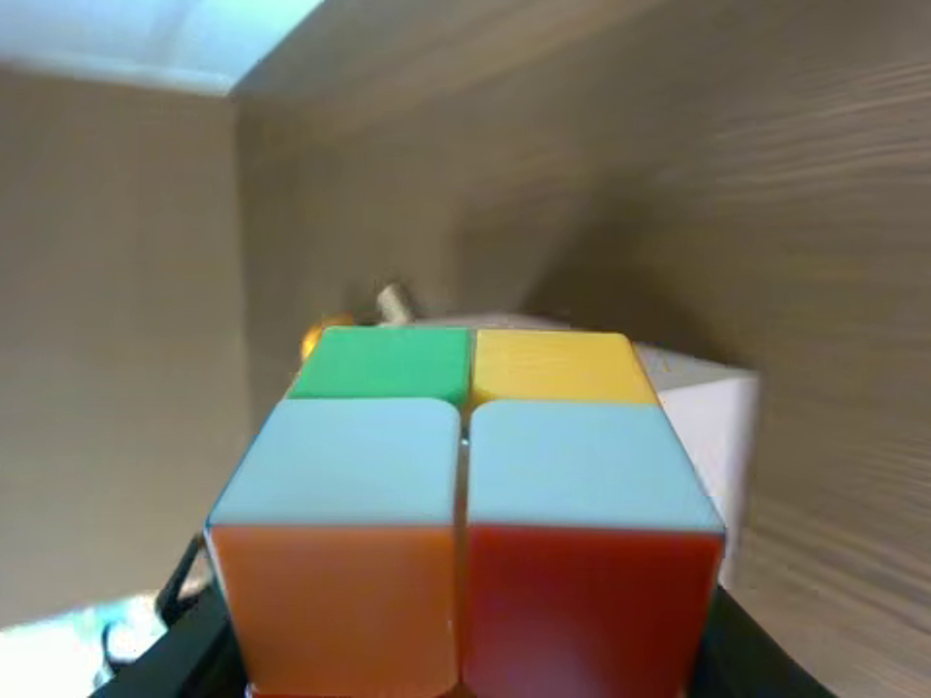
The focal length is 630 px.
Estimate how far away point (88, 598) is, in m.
0.92
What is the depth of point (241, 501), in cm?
6.6
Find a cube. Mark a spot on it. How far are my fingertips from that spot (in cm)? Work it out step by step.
Where the fingertips would meet: pixel (439, 577), depth ≈ 9.5 cm
Cube: pixel (594, 522), depth ≈ 6.2 cm
Forward = object depth - fingertip depth = 6.2 - 9.5 = -3.3 cm
Right of the fingertips ≈ 1.5 cm
Down from the fingertips ≈ -1.7 cm
Straight-line distance = √(forward² + right² + down²) = √((-3.3)² + 1.5² + (-1.7)²) = 4.0 cm
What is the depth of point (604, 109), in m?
0.35
